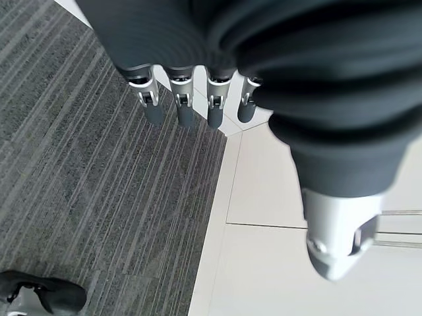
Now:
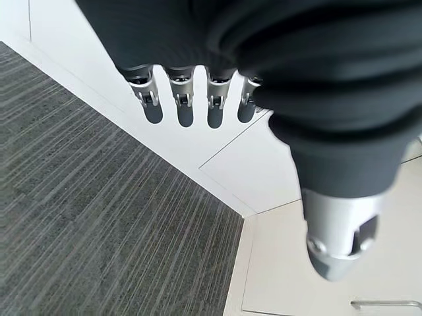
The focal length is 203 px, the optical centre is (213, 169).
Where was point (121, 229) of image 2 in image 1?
[82, 150]
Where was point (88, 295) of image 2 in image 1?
[56, 226]
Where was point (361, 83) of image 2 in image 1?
on the gripper
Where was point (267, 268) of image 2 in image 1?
[254, 186]
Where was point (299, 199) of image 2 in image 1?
hidden
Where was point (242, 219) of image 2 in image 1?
[225, 138]
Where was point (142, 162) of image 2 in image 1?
[94, 59]
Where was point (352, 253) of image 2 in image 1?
on the gripper
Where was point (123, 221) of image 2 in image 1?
[83, 141]
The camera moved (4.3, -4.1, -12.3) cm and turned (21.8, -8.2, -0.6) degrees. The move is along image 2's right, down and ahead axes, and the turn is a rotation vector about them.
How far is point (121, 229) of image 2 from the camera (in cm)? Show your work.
In image 1: (82, 150)
Lens distortion: small
With the camera's turn undone = (82, 150) rotated by (-21.8, 8.2, 0.6) degrees = (116, 226)
Disparity in x = 116 - 121 = -5 px, too small to triangulate
Estimated depth ~ 69.8 cm
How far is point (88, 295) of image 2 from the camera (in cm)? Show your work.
In image 1: (56, 226)
Lens distortion: small
With the camera's turn undone = (56, 226) rotated by (-21.8, 8.2, 0.6) degrees = (73, 311)
Disparity in y = 311 - 295 = 16 px
Pixels from centre = 311 - 169 = 142 px
Depth = (focal length * move down - pixels from centre * move ahead) / disparity = (203 * (-4.1) - 142 * (-12.3)) / 16 = (-832.3 - (-1746.6)) / 16 = 914.3 / 16 = 57.1 cm
